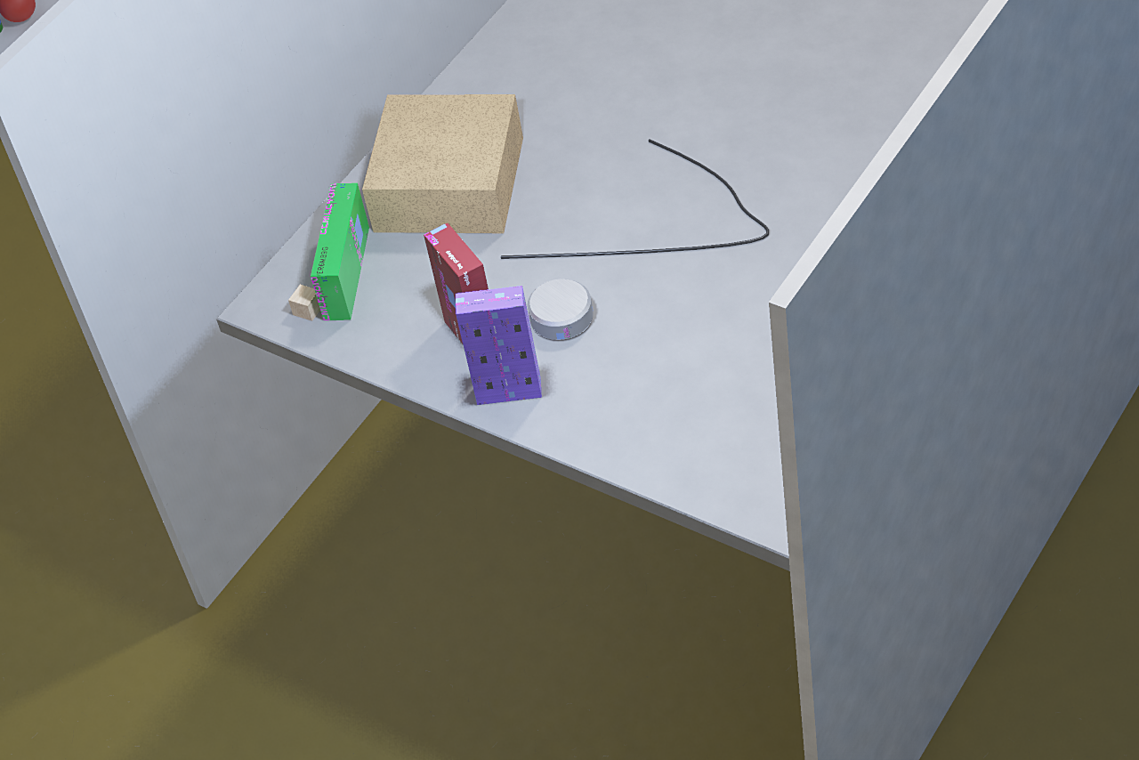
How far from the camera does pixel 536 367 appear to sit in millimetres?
2862

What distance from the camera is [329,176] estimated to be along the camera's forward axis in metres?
3.696

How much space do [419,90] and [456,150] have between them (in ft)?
2.513

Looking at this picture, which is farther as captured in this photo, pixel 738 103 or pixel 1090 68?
pixel 738 103

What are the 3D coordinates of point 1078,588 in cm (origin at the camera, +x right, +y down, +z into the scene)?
(82.5, 33.8, 363.9)

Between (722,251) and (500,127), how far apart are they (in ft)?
1.189

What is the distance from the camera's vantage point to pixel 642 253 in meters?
3.049

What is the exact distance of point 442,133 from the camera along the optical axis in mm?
3130

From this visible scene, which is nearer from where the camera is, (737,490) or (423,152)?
(737,490)

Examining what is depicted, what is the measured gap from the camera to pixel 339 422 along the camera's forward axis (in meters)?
3.990

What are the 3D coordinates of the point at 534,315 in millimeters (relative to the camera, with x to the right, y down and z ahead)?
(-46, -85, 2953)

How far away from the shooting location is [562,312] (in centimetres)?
294.9

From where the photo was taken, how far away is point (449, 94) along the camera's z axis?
318.2 centimetres

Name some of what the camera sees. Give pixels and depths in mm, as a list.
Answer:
- can (560, 309): 2954 mm
- box (444, 163): 3090 mm

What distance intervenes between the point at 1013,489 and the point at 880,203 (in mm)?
1056

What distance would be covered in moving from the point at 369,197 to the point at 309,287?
0.156 m

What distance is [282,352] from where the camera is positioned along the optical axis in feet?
9.952

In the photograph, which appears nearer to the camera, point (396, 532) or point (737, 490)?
point (737, 490)
